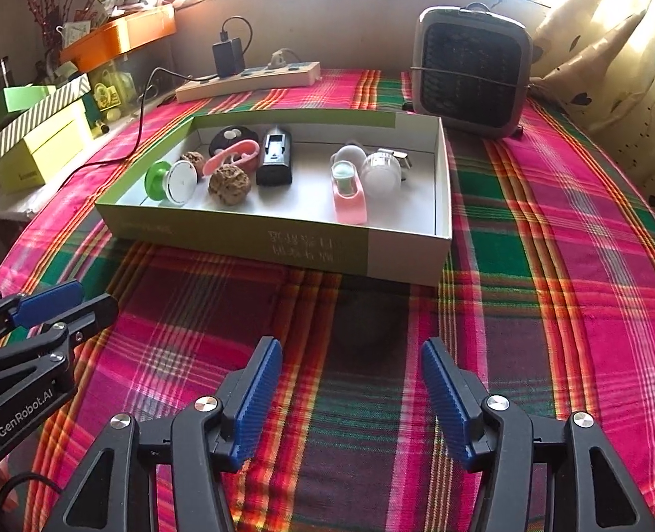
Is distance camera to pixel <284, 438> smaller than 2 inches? no
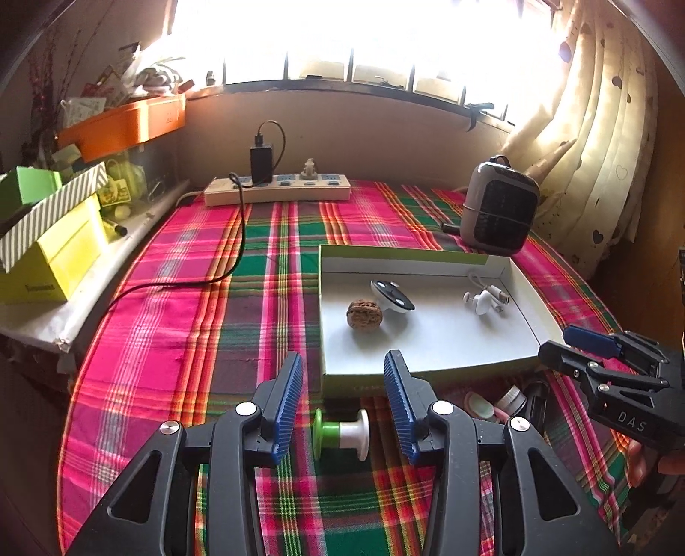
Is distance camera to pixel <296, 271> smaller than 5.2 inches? no
